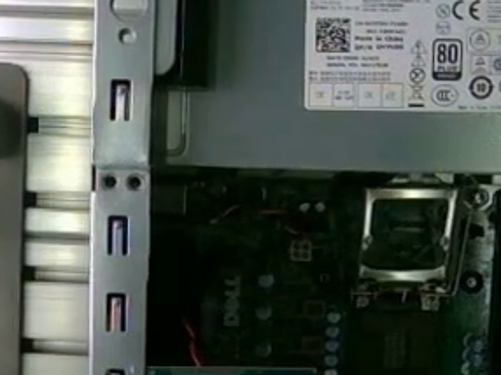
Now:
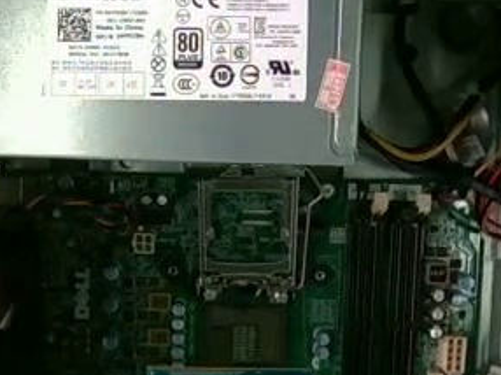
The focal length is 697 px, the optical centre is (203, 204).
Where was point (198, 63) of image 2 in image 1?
[457, 75]
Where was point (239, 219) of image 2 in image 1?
[391, 226]
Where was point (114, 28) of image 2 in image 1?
[374, 39]
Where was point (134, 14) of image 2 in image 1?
[393, 26]
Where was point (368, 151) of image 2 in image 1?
out of view
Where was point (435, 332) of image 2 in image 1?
out of view
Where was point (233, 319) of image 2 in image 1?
[385, 326]
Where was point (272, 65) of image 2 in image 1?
out of view
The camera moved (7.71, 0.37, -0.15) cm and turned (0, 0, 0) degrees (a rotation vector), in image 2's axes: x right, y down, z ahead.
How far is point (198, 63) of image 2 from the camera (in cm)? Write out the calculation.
In image 1: (457, 75)
Lens distortion: small
Corrected for the turn = (457, 75) rotated by (0, 0, 0) degrees = (457, 75)
Disparity in x = 457 − 198 = 259 px
Pixels from centre = 457 − 203 = 254 px
Depth = (focal length × move right − pixels from centre × move ahead) ÷ disparity = (697 × 7.71 − 254 × (-0.15)) ÷ 259 = (5373.87 − (-38.1)) ÷ 259 = 5411.97 ÷ 259 = 20.9 cm
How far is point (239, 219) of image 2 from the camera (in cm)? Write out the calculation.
In image 1: (391, 226)
Lens distortion: small
Corrected for the turn = (391, 226) rotated by (0, 0, 0) degrees = (391, 226)
Disparity in x = 391 − 239 = 152 px
Pixels from centre = 391 − 203 = 188 px
Depth = (focal length × move right − pixels from centre × move ahead) ÷ disparity = (697 × 7.71 − 188 × (-0.15)) ÷ 152 = (5373.87 − (-28.2)) ÷ 152 = 5402.07 ÷ 152 = 35.5 cm
